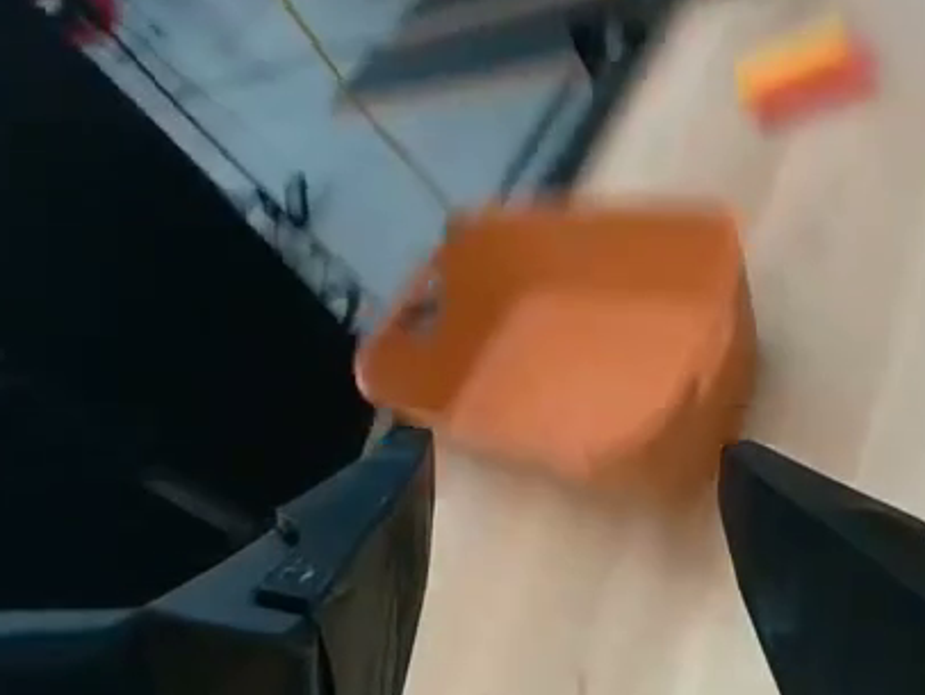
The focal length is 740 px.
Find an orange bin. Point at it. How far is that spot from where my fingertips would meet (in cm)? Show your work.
Where the fingertips would meet: pixel (594, 481), depth: about 11.0 cm
Orange bin: pixel (566, 356), depth: about 45.3 cm
Ahead = object depth - fingertip depth = 45.3 - 11.0 = 34.3 cm
Right of the fingertips: about 1.5 cm
Down from the fingertips: about -1.6 cm
Distance = sqrt(ahead^2 + right^2 + down^2) = sqrt(34.3^2 + 1.5^2 + (-1.6)^2) = 34.4 cm
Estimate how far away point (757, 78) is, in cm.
51.0
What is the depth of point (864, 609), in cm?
7.1
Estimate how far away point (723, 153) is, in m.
0.503
